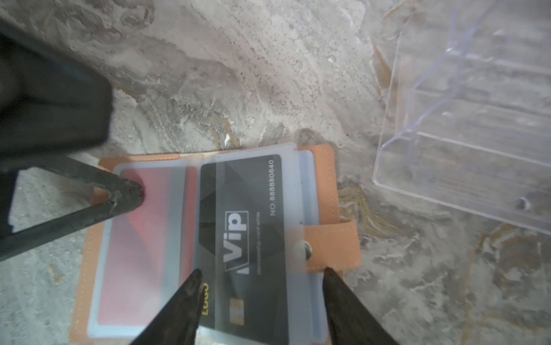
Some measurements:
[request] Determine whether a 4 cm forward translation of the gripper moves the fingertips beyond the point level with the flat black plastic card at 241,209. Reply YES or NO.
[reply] YES.
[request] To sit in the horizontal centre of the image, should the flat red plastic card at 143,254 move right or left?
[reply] right
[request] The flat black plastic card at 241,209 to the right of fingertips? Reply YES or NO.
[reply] NO.
